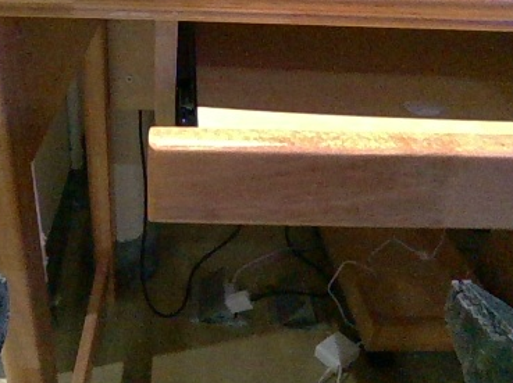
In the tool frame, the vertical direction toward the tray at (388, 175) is down.
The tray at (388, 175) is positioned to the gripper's right.
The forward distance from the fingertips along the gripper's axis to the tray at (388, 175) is 140 millimeters.
